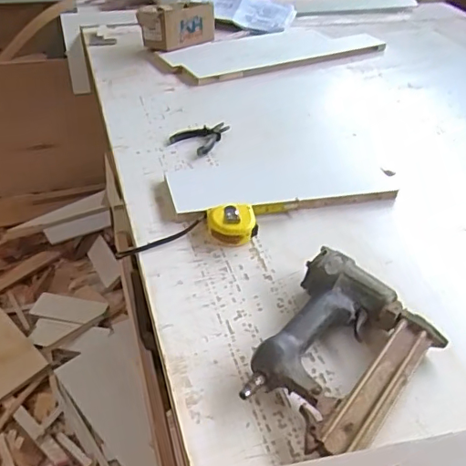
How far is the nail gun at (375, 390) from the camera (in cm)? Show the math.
Edges: (416, 314), (306, 454)
Real span ≈ 18.9 cm
Span in the image = √((416 − 306)² + (454 − 314)²) = 178 px
Focal length ≈ 520 px
Depth = focal length × real span ÷ span in the image = 520 × 18.9 ÷ 178 = 55.2 cm
